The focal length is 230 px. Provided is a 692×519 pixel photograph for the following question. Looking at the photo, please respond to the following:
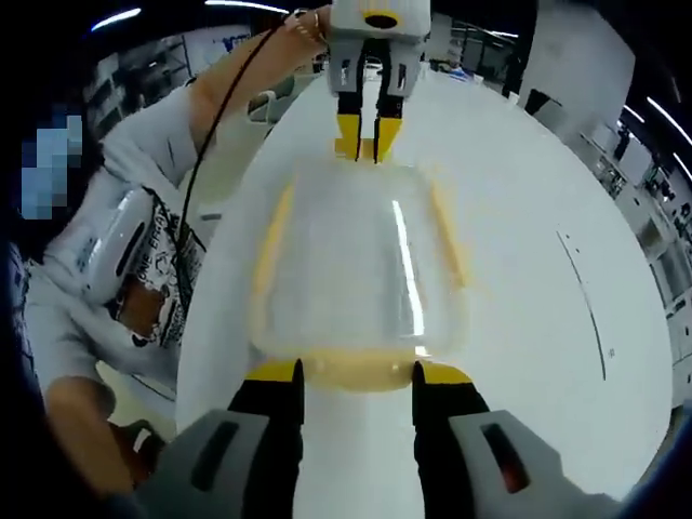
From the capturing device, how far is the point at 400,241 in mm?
249

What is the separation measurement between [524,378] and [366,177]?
1.009ft

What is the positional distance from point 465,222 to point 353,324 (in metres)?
0.213

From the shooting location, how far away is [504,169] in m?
0.389

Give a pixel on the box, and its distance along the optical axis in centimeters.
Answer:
(351, 249), 24.1 centimeters

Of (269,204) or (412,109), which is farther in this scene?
(412,109)

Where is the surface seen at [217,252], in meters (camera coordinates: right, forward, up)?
(-0.185, 0.261, 0.015)

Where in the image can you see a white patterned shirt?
(141,260)

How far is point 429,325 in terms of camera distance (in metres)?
0.208

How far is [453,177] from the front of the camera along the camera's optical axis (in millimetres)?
351

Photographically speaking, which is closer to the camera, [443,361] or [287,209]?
[443,361]

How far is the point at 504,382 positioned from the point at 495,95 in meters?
1.597

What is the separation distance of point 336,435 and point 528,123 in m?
1.256

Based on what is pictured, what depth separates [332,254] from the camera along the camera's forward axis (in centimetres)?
23.7

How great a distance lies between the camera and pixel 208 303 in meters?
0.222

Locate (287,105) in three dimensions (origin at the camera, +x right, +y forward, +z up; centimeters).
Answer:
(-48.2, 122.7, 107.9)

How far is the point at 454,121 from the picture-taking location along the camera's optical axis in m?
0.515

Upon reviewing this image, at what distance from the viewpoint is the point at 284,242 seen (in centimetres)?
23.8

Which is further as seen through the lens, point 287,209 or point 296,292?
point 287,209
